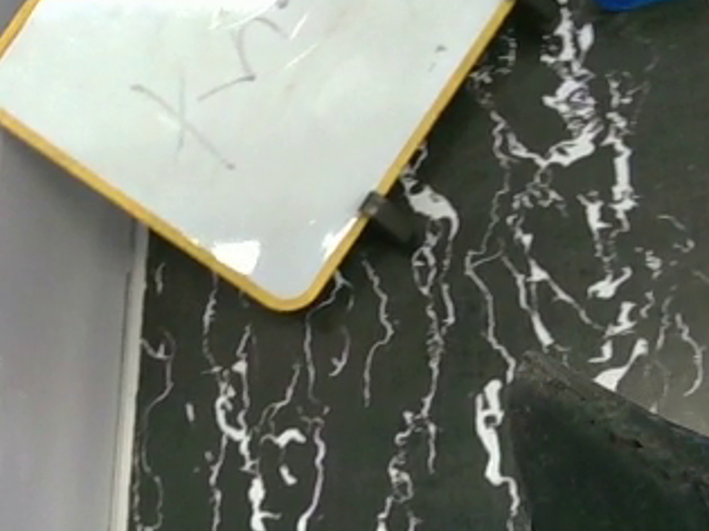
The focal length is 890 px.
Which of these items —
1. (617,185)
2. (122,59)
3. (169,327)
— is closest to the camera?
(122,59)

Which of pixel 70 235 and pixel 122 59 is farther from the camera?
pixel 70 235

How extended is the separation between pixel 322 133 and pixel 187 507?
220mm

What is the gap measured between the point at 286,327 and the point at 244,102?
0.129 metres

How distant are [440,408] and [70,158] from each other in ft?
0.761

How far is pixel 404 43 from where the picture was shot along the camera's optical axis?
482 millimetres

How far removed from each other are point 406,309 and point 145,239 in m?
0.172

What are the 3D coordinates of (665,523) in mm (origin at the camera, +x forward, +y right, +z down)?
(98, 33, 27)

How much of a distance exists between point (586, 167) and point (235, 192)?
18.8 cm

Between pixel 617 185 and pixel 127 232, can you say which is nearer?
pixel 617 185

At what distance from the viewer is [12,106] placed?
434 mm

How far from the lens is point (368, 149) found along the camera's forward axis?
47.9cm

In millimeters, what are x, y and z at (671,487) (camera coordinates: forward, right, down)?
(96, 33, 23)

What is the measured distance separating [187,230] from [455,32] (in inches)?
7.15

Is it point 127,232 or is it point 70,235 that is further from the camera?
point 127,232

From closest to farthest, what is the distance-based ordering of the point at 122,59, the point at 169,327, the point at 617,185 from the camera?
1. the point at 122,59
2. the point at 617,185
3. the point at 169,327

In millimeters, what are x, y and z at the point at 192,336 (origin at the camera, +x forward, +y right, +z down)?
(516, -96, 42)

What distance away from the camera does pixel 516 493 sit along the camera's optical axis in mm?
449

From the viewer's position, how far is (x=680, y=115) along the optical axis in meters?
0.482

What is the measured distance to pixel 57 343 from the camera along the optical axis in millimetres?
491

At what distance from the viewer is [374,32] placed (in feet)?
1.570

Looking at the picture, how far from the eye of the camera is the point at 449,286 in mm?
486

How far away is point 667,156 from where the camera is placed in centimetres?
47.8
